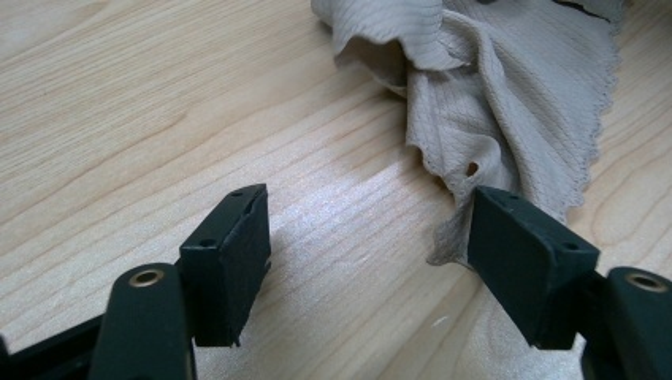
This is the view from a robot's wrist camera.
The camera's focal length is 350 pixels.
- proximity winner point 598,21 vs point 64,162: Point 64,162
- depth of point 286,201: 11.6 centimeters
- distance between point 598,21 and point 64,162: 23.3 centimeters
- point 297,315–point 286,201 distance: 3.7 centimeters
